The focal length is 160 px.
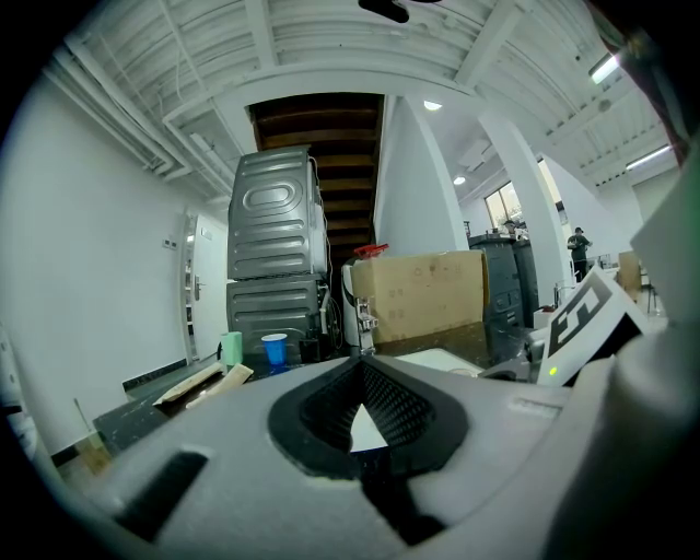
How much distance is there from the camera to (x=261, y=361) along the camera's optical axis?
0.423 m

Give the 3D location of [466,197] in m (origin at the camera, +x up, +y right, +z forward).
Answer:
(3.657, 5.133, 6.346)

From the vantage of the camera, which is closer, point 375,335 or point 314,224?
point 375,335

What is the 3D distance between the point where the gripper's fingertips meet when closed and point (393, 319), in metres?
0.480

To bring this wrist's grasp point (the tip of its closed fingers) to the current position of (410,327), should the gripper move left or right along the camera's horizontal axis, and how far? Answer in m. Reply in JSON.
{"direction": "right", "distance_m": 0.194}

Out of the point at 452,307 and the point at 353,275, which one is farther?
the point at 353,275

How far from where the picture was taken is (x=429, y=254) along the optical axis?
57.7 centimetres

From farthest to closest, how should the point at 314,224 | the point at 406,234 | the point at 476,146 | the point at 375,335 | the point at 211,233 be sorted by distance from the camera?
the point at 476,146, the point at 211,233, the point at 406,234, the point at 314,224, the point at 375,335

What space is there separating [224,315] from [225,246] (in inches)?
45.51

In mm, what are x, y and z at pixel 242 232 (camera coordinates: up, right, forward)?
(236, -600, 767)

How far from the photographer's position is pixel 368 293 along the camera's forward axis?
0.625 meters

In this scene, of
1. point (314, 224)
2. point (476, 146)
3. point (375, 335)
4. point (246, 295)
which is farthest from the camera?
point (476, 146)

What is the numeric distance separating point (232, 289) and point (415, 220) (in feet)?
4.424

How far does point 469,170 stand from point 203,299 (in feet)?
26.173

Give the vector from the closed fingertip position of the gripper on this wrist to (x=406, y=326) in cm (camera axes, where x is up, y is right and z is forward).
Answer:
(-12.6, 17.7, 45.7)

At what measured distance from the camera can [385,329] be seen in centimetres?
56.0

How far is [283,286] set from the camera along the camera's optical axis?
2.515 ft

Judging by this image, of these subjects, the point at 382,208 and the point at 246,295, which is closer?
the point at 246,295

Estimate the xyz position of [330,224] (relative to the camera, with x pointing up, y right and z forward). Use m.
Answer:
(0.686, -0.317, 2.112)

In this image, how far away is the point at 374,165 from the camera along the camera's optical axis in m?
1.583

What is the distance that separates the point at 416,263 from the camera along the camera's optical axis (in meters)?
0.568

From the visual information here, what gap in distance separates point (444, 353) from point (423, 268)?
0.298 metres

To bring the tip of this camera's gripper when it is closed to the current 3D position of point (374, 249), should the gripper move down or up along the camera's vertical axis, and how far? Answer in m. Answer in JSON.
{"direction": "up", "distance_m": 0.188}

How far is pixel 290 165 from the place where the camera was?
83.1cm

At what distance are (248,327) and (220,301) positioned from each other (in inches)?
83.46

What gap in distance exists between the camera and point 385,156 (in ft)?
5.479

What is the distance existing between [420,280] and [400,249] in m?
1.122
